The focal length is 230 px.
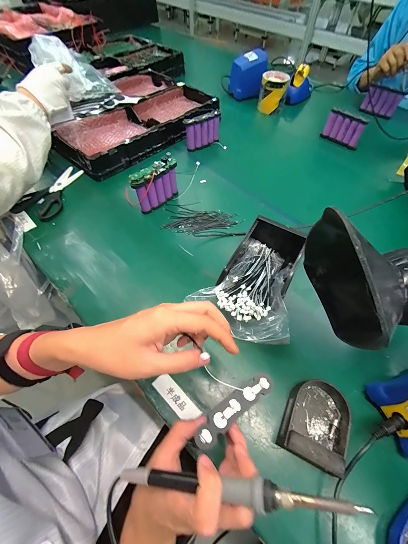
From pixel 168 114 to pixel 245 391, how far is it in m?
0.867

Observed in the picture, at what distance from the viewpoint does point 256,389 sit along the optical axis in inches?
10.21

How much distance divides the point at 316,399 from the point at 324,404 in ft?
0.039

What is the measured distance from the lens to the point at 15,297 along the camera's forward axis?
0.623m

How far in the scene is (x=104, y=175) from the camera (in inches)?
24.38

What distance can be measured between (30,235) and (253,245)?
1.546ft

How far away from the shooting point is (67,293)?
419 mm

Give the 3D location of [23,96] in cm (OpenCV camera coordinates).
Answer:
(-38.8, -37.6, 52.8)

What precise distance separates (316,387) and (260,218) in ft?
0.975

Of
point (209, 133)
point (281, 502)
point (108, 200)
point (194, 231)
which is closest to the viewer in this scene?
point (281, 502)

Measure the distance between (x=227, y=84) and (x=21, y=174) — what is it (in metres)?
0.781

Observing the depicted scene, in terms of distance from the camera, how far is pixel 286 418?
29.4cm

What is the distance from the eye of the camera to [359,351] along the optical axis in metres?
0.374

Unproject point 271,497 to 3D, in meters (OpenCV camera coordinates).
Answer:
(0.052, 0.174, 0.162)

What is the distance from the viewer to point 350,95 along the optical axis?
36.40 inches

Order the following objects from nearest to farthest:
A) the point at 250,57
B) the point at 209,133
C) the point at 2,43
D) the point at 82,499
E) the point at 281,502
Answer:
1. the point at 281,502
2. the point at 82,499
3. the point at 209,133
4. the point at 250,57
5. the point at 2,43

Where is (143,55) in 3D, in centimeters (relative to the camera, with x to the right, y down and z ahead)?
(-24.0, -86.9, 97.6)

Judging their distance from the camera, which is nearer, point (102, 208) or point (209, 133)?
point (102, 208)

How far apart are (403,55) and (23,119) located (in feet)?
3.699

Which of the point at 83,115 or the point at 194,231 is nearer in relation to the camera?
the point at 194,231

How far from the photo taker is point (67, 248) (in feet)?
1.588

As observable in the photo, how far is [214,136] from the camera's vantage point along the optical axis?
0.690 meters

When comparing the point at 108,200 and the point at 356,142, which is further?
the point at 356,142
